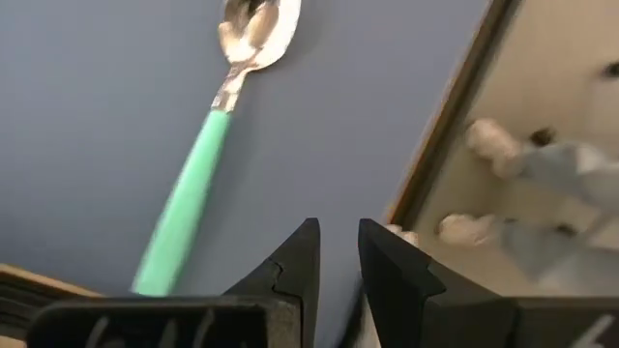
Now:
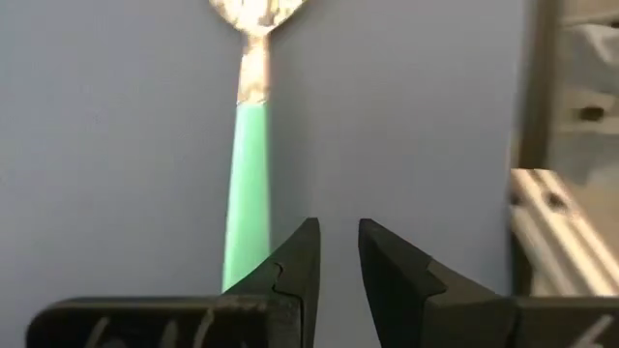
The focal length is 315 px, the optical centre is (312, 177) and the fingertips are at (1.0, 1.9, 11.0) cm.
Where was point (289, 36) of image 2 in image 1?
[266, 78]
